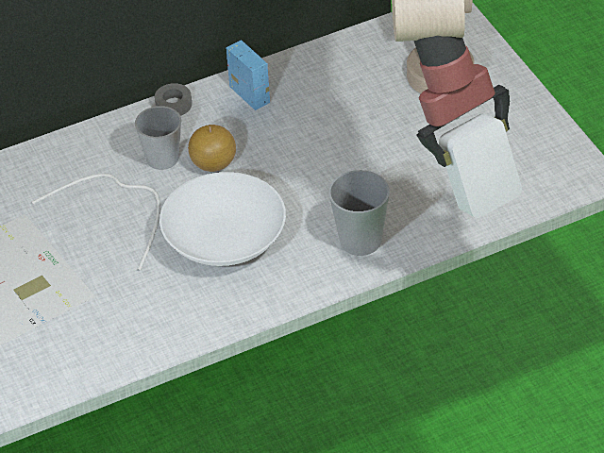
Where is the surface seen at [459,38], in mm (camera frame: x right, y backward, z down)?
(204, -2861, -244)

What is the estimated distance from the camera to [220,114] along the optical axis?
3.471 metres

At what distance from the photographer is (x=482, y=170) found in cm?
295.0

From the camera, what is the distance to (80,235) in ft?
10.823

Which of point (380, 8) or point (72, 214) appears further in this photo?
point (380, 8)

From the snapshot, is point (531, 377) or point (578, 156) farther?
point (531, 377)

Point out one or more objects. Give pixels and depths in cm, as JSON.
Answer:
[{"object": "box", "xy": [248, 75], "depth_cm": 343.1}]

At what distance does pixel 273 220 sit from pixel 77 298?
312mm

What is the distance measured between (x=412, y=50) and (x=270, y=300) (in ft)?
1.796

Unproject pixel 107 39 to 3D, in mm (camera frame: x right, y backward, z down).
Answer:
(-333, -3764, -320)

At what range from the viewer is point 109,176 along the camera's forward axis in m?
3.380

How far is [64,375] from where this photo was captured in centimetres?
310.8

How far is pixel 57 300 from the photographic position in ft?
10.526

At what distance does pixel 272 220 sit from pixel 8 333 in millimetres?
426

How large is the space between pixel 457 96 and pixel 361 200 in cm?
40.1

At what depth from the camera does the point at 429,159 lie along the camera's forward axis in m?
3.382

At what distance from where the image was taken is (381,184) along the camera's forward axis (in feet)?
10.544

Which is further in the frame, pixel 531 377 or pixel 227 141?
pixel 531 377
